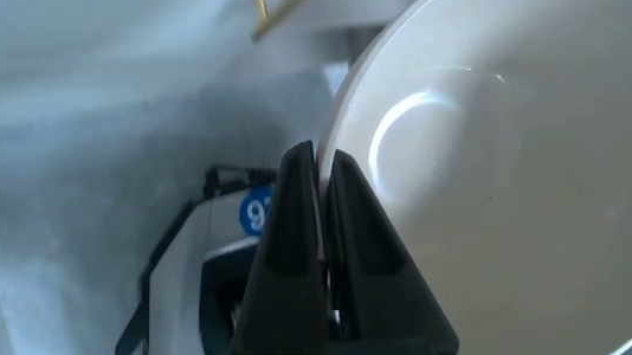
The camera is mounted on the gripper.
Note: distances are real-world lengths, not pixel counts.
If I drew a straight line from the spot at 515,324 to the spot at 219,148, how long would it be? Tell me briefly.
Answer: They're about 0.790 m apart.
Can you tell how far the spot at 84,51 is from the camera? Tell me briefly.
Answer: 0.354 m, roughly.
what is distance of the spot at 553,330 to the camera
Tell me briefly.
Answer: Around 0.151 m.
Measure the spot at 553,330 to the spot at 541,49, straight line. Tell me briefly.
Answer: That's roughly 0.107 m.
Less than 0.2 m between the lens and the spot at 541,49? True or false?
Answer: True
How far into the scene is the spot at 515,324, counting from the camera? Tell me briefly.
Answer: The camera is 0.154 m from the spot at 515,324.
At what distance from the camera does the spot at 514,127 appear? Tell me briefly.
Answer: That's 0.164 m.
